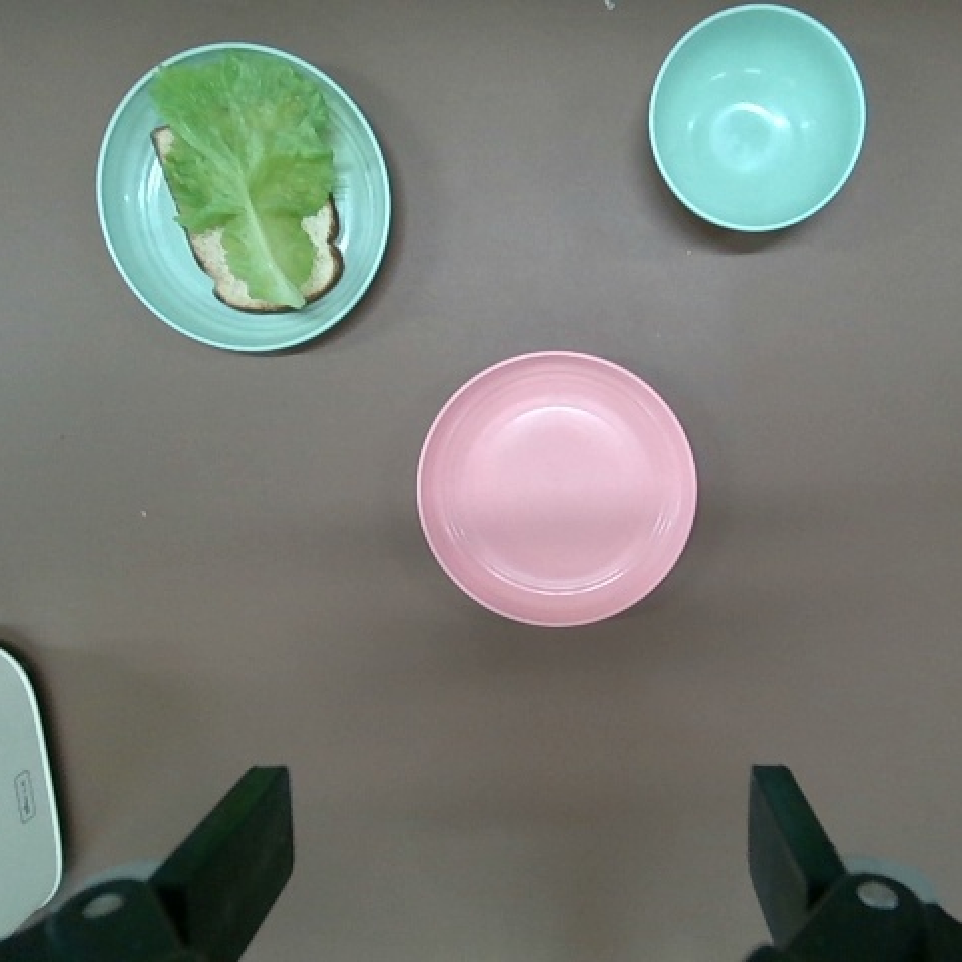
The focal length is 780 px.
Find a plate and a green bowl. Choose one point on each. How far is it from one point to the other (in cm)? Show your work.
Plate: at (558, 482), depth ≈ 57.2 cm
Green bowl: at (758, 111), depth ≈ 52.0 cm
Difference across the image ≈ 28.4 cm
Depth difference = 57.2 − 52.0 = 5.2 cm
Distance = √(difference across the image² + depth difference²) = √(28.4² + 5.2²) = 28.9 cm
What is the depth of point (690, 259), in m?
0.547
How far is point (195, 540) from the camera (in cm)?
58.7
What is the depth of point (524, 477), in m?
0.572
